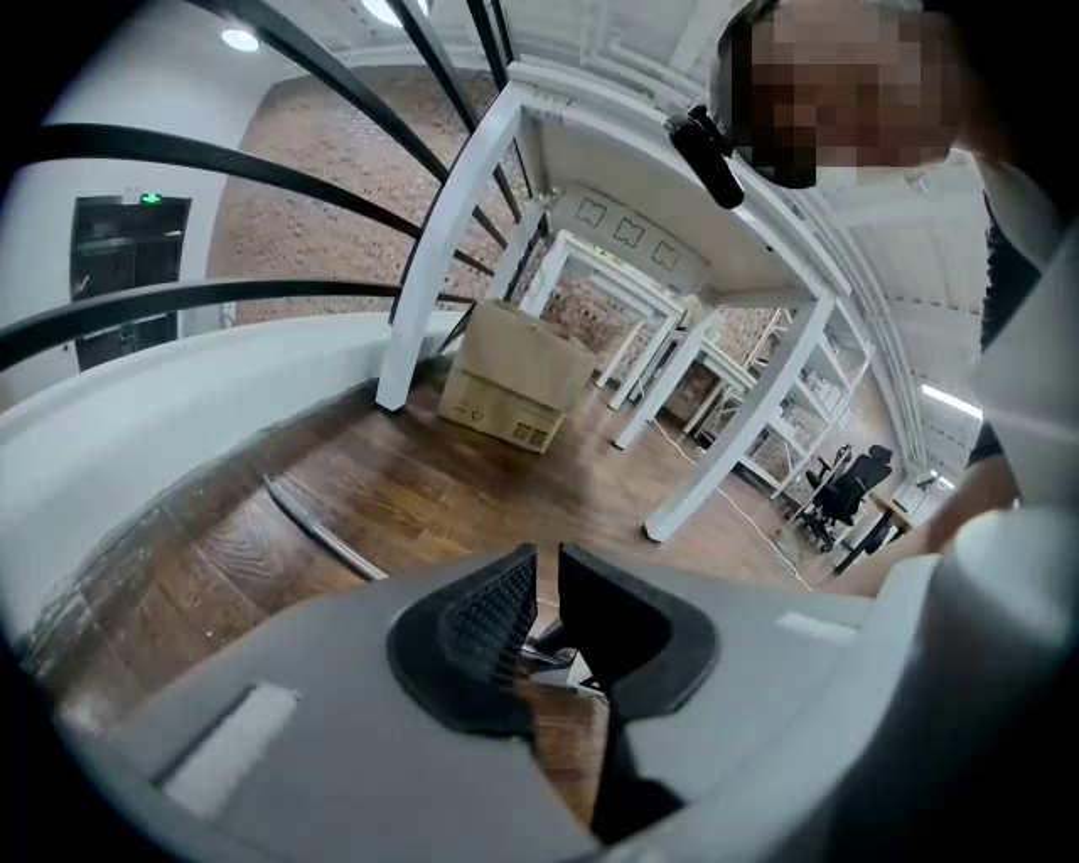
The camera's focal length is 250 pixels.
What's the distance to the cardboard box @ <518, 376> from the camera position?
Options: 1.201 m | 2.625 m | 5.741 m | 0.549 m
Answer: 0.549 m
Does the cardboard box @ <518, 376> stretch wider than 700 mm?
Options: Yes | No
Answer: No
